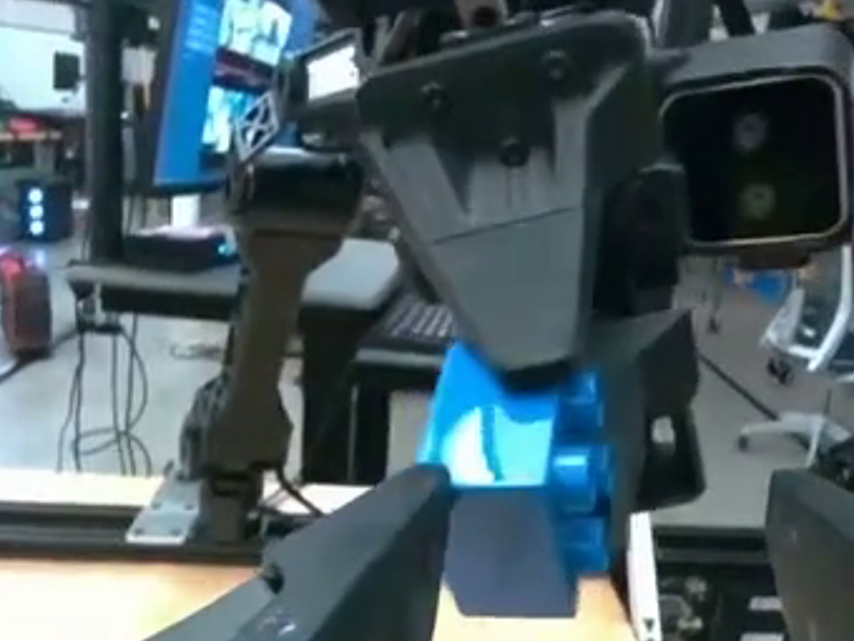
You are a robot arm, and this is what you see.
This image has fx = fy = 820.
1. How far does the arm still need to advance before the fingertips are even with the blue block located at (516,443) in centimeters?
1.2
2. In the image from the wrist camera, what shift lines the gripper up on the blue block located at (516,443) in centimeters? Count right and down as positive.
[-1.4, -0.4]
